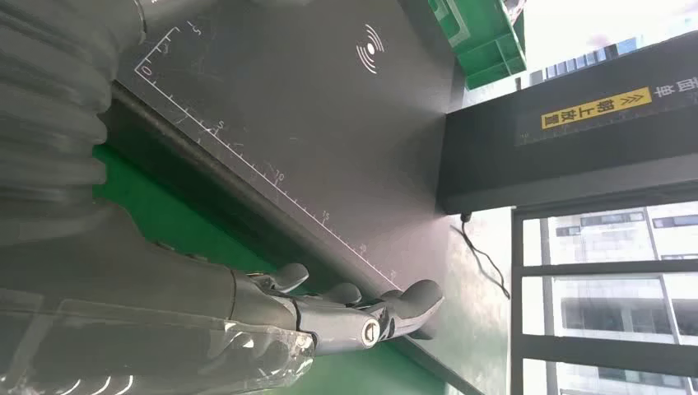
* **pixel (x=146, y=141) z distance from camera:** 188mm
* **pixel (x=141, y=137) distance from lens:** 187mm
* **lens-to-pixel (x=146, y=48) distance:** 176mm
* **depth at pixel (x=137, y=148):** 200mm
